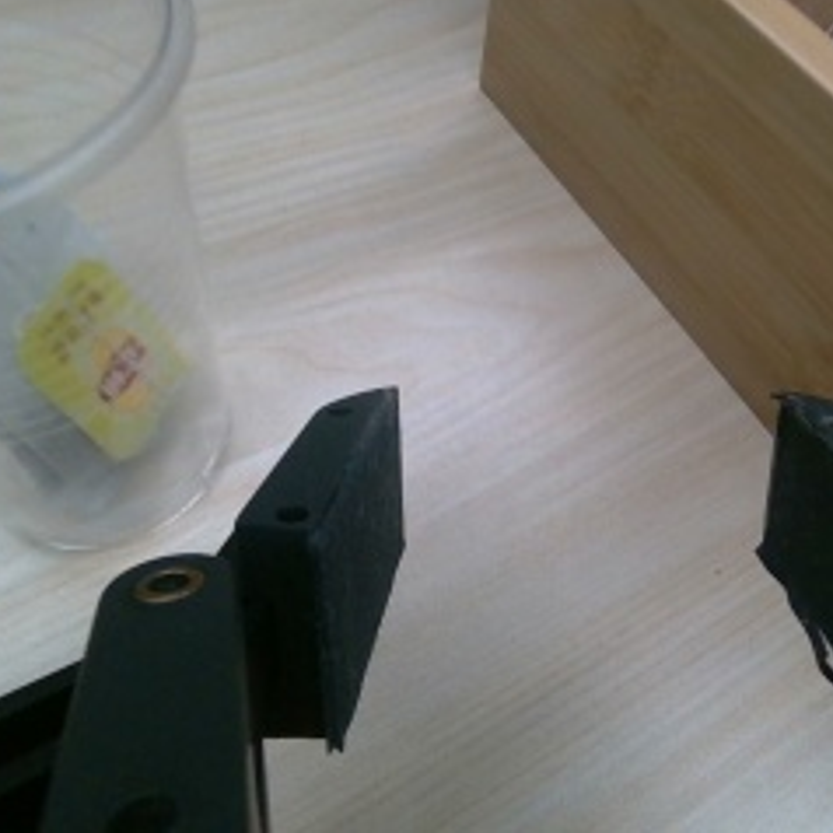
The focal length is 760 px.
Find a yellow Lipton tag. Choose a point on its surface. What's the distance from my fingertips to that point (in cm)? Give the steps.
Where the fingertips would meet: pixel (589, 463), depth ≈ 11.4 cm
Yellow Lipton tag: pixel (106, 365), depth ≈ 10.2 cm
Ahead = object depth - fingertip depth = 10.2 - 11.4 = -1.2 cm
Right of the fingertips ≈ -6.6 cm
Down from the fingertips ≈ -1.4 cm
Straight-line distance = √(ahead² + right² + down²) = √((-1.2)² + (-6.6)² + (-1.4)²) = 6.9 cm
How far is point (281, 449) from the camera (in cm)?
16.5
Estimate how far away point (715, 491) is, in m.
0.177
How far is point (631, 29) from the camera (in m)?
0.173
